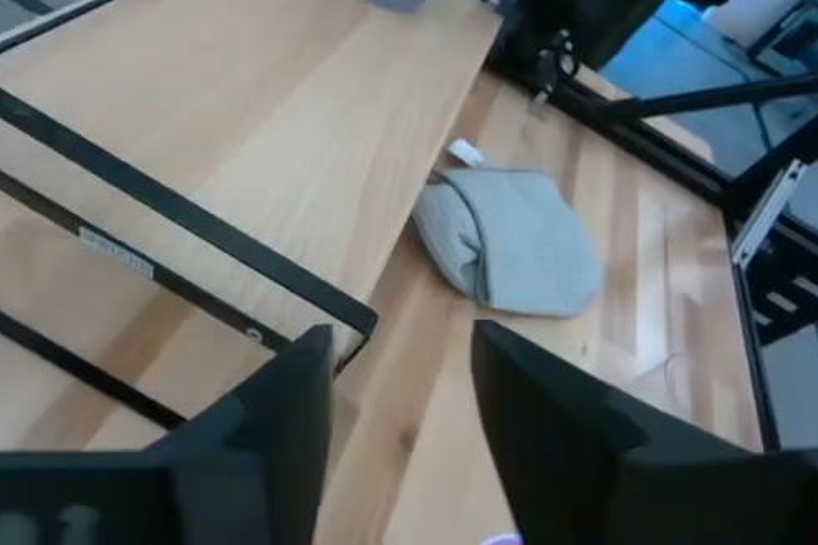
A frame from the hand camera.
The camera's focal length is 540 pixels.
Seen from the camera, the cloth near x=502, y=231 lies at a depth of four hundred eighty-five millimetres.
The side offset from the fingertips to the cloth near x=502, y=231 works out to one hundred twenty-six millimetres right.
